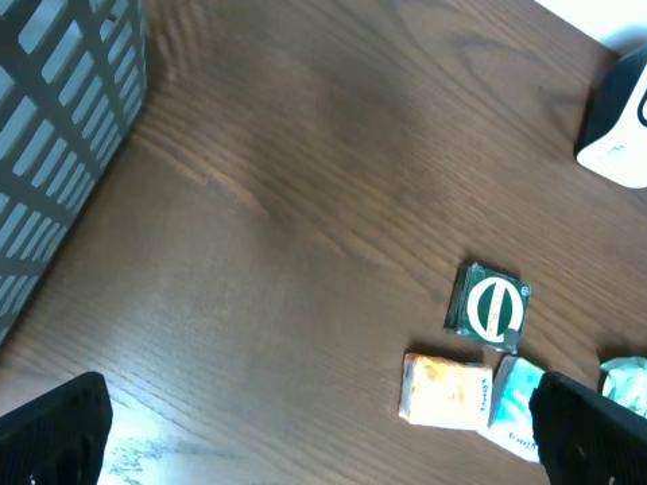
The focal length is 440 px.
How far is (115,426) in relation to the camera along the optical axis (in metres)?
0.320

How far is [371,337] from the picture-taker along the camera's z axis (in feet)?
1.239

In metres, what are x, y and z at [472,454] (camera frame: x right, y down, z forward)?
(0.131, 0.187, 0.385)

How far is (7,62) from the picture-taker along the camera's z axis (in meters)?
0.155

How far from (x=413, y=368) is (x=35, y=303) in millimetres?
295

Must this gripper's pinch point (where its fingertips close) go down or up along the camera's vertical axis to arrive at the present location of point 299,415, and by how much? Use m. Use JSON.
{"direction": "down", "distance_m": 0.107}

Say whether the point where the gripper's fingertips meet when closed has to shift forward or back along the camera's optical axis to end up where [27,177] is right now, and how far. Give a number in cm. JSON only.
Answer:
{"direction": "forward", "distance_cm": 12.0}

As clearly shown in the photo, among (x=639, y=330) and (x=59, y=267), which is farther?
(x=639, y=330)

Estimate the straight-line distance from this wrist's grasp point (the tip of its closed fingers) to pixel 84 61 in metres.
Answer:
0.204

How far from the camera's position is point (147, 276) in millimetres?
341

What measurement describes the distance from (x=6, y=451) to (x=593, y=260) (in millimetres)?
497

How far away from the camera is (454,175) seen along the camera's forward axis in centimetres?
42.0

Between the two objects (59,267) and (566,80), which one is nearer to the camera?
(59,267)

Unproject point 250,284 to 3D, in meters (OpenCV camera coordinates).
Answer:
(-0.060, 0.035, 0.359)

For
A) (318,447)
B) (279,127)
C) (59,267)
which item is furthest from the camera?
(279,127)

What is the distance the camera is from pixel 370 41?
41.8cm

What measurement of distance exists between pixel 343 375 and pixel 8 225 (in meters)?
0.260

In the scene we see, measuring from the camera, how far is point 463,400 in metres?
0.357

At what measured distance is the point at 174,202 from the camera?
1.160 feet

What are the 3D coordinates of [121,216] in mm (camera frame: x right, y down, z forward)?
(-159, -21, 342)

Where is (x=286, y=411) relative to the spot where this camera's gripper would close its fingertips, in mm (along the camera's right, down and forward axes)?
(-28, 102, 257)

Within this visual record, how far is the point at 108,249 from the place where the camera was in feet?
1.103

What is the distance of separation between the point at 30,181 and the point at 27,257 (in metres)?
0.071

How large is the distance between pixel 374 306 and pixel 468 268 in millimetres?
90

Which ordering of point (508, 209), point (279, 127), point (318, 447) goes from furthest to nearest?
point (508, 209), point (279, 127), point (318, 447)

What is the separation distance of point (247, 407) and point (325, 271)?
127mm

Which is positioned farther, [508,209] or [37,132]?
[508,209]
